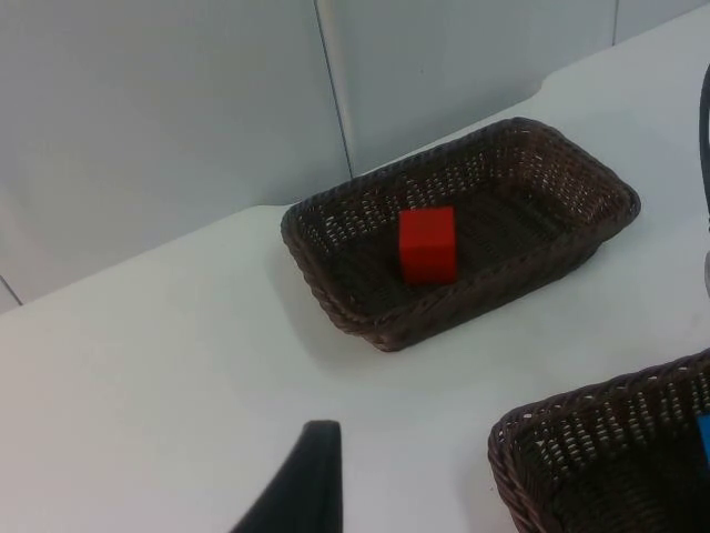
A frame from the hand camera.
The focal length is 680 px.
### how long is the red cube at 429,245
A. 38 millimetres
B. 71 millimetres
B

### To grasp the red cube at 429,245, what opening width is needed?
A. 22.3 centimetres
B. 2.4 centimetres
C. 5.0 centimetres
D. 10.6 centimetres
C

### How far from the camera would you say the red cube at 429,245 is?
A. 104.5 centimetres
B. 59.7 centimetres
B

